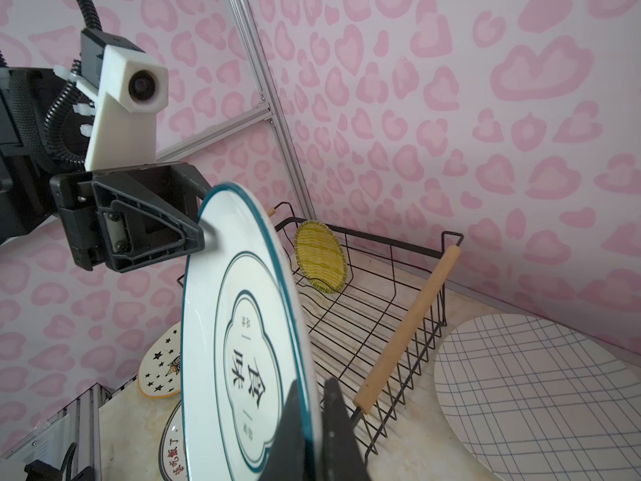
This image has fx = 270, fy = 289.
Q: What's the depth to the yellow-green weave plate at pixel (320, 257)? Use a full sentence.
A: The yellow-green weave plate at pixel (320, 257) has a depth from the camera of 26.4 in.
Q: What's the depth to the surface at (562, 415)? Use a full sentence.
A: The surface at (562, 415) has a depth from the camera of 14.5 in.
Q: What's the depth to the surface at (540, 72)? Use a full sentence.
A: The surface at (540, 72) has a depth from the camera of 13.7 in.
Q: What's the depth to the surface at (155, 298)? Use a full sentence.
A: The surface at (155, 298) has a depth from the camera of 27.8 in.
